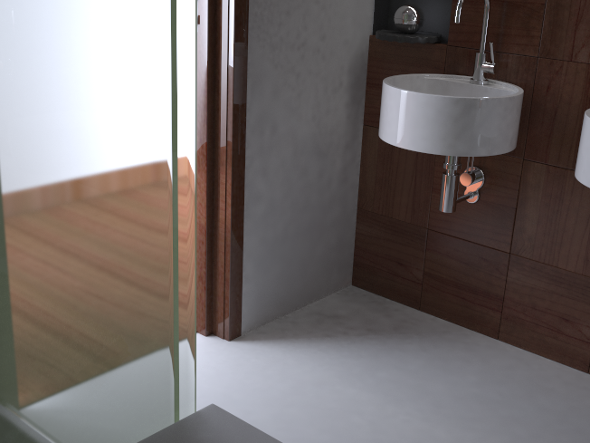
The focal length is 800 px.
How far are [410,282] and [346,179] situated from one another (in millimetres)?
441

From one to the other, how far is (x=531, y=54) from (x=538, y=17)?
0.11 metres

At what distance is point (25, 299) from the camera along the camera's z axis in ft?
3.68

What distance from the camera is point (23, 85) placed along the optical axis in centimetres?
104

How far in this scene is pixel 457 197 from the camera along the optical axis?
2.55 metres

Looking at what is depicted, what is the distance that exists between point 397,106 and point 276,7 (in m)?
0.49

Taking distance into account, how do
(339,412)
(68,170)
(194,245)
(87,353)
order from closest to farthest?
(68,170), (87,353), (194,245), (339,412)

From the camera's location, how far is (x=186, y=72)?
1240 millimetres

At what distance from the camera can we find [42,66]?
3.45ft

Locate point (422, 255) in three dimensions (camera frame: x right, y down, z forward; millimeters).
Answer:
(454, 120, 2866)

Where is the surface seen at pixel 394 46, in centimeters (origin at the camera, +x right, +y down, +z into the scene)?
(34, -60, 275)

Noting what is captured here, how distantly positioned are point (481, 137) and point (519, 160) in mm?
341

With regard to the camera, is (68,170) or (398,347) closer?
(68,170)

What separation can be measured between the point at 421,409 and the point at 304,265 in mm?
746

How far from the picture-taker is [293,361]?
2536 mm

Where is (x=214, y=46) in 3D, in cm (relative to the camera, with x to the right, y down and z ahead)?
(-24, -52, 238)

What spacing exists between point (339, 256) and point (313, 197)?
322 millimetres

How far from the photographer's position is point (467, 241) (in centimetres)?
273

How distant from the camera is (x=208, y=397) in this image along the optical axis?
232 centimetres

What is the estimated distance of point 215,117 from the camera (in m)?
2.44

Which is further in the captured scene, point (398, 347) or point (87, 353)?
point (398, 347)

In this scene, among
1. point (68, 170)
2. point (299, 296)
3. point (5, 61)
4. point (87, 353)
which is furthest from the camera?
point (299, 296)

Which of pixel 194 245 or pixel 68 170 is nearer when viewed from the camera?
pixel 68 170
